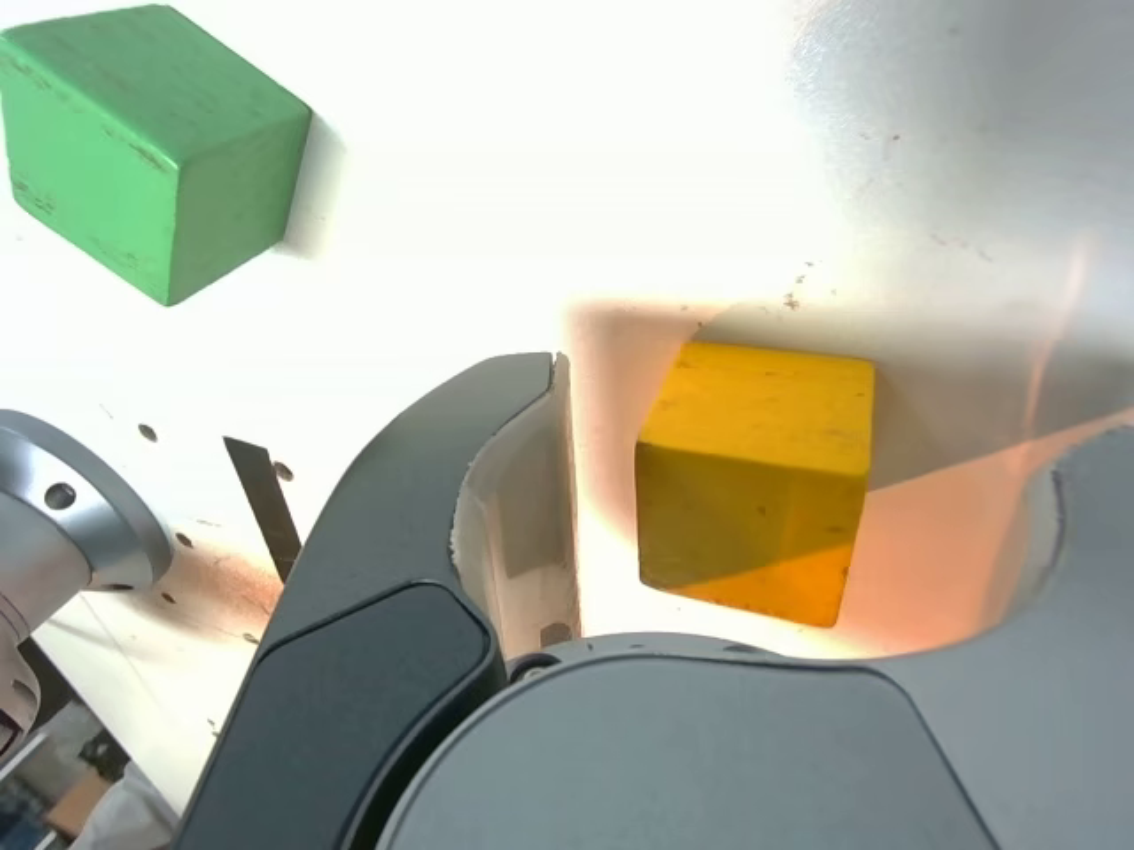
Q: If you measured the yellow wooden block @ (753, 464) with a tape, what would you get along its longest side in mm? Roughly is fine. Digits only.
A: 52
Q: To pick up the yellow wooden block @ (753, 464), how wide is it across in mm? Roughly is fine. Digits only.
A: 36
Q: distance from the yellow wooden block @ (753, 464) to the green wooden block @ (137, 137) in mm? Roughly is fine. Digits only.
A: 124
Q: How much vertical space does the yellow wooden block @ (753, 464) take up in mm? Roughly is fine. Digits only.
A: 48
